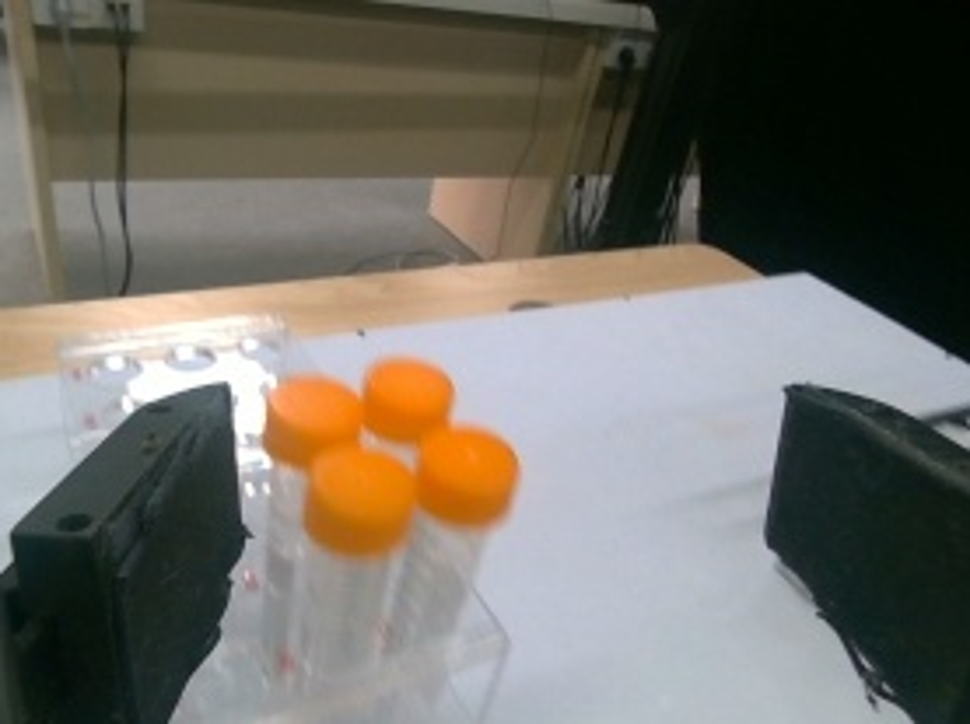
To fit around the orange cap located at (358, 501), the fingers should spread 0.02 meters.
